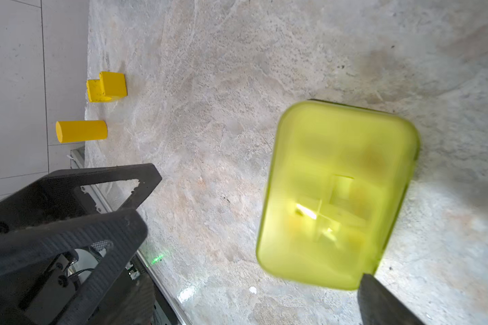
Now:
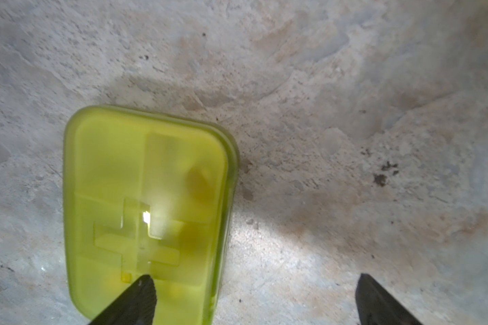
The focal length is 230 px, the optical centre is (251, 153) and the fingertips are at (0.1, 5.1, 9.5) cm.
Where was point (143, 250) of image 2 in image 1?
[323, 206]
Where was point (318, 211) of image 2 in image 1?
out of view
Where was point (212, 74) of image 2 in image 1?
[395, 75]
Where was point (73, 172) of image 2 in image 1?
[285, 144]
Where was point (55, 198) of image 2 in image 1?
[262, 159]
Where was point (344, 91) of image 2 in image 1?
out of view
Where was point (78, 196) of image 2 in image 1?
[287, 161]
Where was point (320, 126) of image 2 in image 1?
out of view
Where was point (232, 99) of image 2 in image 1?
[411, 95]
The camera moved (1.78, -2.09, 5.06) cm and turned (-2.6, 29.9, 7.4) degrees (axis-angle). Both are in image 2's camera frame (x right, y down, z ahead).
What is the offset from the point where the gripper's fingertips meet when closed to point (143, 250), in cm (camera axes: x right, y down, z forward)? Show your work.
Match in image 1: (323, 206)
Lens distortion: small
With the camera's turn undone = (323, 206) rotated by (2.6, -29.9, -7.4) degrees = (206, 192)
Parallax in x = 206 − 143 = 63 px
Pixels from centre = 206 − 251 = -45 px
Depth = (focal length × move right − pixels from centre × move ahead) ÷ parallax = (230 × 1.78 − (-45) × 5.06) ÷ 63 = (409.4 − (-227.7)) ÷ 63 = 637.1 ÷ 63 = 10.1 cm
Right of the camera ≈ -4.7 cm
Down from the camera ≈ 4.0 cm
Offset = (right, down, depth) − fingertips = (-4.7, 4.0, 10.1) − (0.1, 5.1, 9.5) = (-4.8, -1.1, 0.6) cm
Is that point where the fingertips would close? maybe
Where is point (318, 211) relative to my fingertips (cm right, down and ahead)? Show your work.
Match in image 1: out of view, so can't triangulate
Depth by eye ≈ 11.0 cm
Right of the camera ≈ 3.2 cm
Down from the camera ≈ 2.6 cm
Offset = (right, down, depth) − fingertips = (3.2, 2.6, 11.0) − (0.1, 5.1, 9.5) = (3.1, -2.5, 1.5) cm
Is that point where the fingertips would close? no
